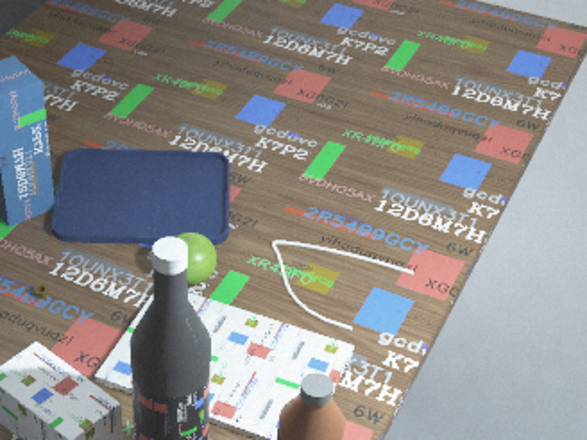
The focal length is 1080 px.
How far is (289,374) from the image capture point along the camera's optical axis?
1206 mm

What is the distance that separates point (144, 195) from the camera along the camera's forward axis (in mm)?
1448

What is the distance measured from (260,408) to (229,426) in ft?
0.131

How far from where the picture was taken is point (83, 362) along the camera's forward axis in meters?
1.210

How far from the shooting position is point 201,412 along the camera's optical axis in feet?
3.356

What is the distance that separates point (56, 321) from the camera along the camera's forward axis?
1.258 metres

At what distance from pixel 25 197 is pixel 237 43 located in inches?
20.83

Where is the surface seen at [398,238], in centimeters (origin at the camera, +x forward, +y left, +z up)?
(142.0, -13.4, -2.5)

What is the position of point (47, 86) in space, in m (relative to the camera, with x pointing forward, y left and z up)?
(1.641, 0.374, 0.204)

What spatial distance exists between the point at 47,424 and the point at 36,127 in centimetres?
42.9

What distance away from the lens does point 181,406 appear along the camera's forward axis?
0.997 m

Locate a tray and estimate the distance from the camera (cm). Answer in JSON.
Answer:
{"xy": [142, 195], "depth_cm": 144.7}

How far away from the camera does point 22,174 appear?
4.429ft

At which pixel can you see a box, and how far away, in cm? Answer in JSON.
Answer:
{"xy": [56, 412], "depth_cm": 106.1}

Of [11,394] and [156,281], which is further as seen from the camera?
[11,394]

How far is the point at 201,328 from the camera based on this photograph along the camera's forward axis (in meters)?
0.977

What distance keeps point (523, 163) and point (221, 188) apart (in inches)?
16.78
